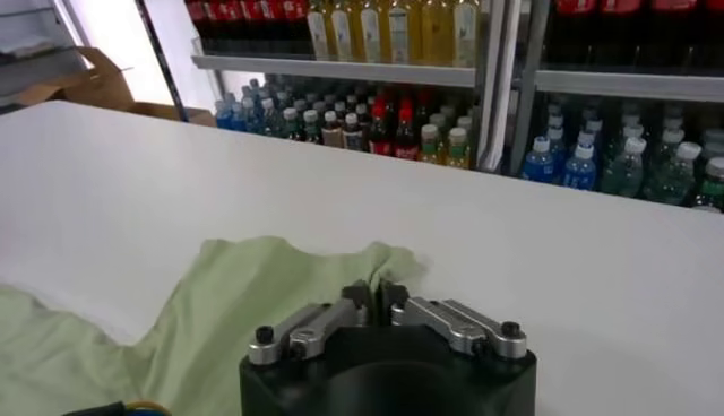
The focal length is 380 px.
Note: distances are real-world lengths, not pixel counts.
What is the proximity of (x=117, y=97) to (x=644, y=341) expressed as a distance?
2.916 m

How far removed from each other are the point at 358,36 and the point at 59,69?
265.4cm

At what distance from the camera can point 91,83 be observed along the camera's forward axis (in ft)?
7.407

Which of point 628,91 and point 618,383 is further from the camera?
point 628,91

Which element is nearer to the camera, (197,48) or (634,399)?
(634,399)

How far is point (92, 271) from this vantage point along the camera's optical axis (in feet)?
0.894

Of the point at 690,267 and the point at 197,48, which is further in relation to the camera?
the point at 197,48

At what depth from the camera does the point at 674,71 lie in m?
0.621

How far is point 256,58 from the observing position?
3.326 ft

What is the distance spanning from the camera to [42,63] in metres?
2.419

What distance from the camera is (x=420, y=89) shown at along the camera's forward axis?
1.006 metres

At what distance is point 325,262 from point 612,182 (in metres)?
0.738

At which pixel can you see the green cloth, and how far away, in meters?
(284, 283), 0.238 meters

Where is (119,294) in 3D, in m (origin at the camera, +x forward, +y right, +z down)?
(0.250, -0.166, 0.055)

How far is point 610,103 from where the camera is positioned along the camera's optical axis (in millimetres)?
845

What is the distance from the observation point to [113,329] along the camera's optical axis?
226mm

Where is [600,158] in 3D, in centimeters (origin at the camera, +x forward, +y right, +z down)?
(81.6, 51.3, -11.7)

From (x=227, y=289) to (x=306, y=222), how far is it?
83 millimetres
